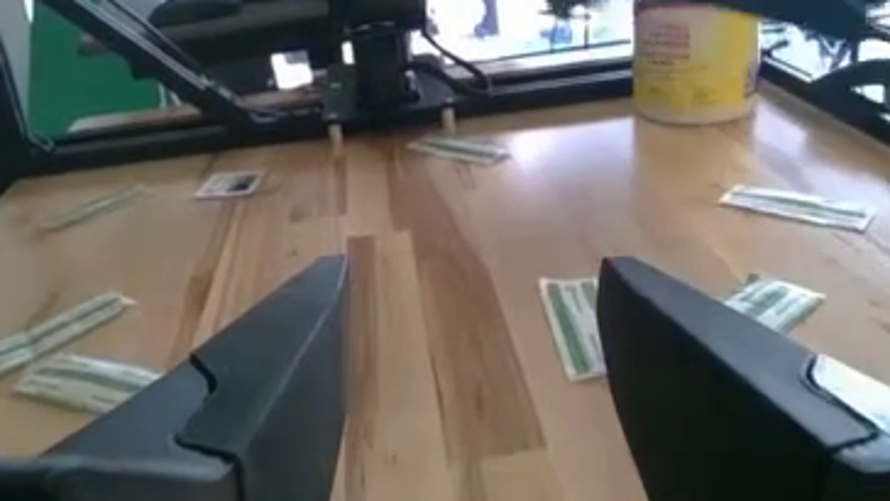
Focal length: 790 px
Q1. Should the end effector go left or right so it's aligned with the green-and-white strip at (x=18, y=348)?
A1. Left

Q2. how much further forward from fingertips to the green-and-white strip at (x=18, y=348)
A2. 11.7 inches

